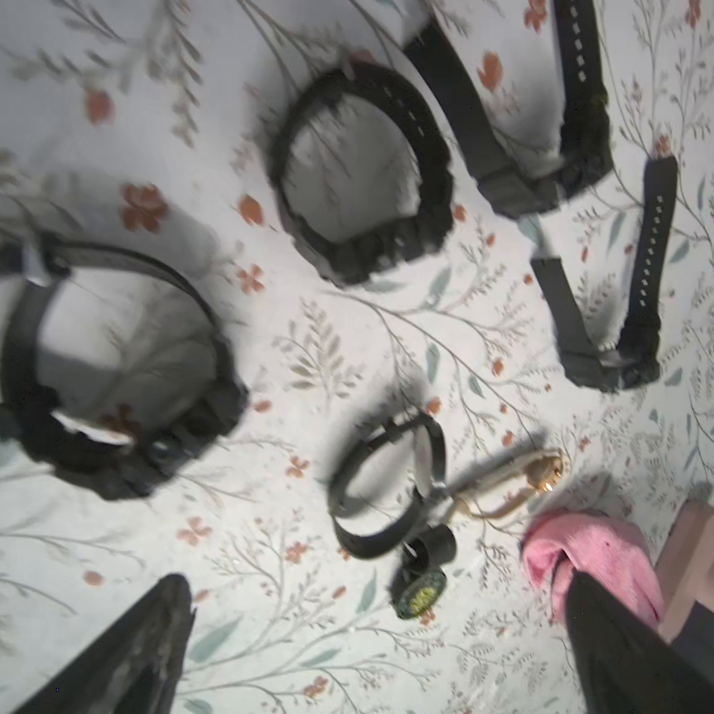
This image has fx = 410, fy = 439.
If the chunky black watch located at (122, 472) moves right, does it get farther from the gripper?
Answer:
no
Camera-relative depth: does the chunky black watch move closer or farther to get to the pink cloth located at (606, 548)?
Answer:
farther
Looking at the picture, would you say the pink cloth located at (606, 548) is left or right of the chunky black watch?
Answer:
right
